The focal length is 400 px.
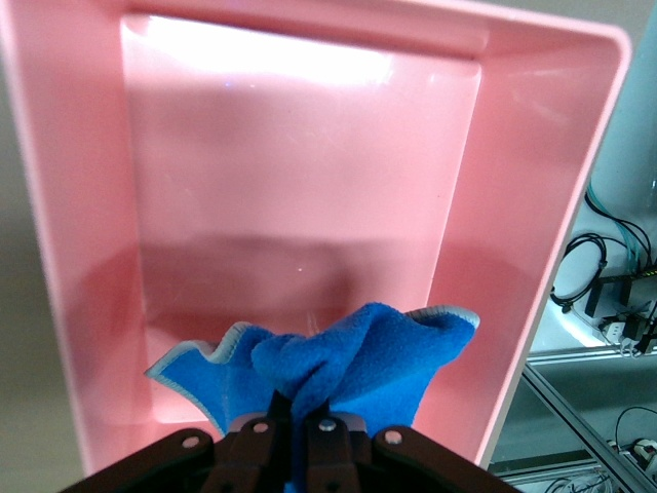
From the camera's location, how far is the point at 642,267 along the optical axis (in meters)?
1.409

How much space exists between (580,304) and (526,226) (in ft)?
4.792

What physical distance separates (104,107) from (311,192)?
13.0cm

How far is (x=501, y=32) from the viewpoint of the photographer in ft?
0.613

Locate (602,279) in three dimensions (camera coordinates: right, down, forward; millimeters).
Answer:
(954, 112, 1385)

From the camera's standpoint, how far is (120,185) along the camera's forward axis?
22.7cm

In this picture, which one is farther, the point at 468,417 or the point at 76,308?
the point at 468,417

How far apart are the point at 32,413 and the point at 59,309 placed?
19.3 centimetres

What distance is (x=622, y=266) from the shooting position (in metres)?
1.395

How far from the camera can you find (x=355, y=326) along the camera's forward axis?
0.153m

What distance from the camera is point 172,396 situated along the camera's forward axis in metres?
0.317

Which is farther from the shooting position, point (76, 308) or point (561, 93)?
point (561, 93)

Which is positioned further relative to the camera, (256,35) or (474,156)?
(474,156)

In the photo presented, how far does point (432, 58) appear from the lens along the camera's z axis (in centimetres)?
24.9

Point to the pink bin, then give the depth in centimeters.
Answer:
(309, 185), 27.0 centimeters

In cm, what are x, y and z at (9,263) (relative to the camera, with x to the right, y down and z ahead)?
(-20.5, 1.0, 25.1)

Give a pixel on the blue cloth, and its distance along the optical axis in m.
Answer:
[349,359], 0.142 m

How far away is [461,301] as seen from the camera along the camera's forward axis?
11.30 inches

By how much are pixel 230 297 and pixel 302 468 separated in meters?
0.190
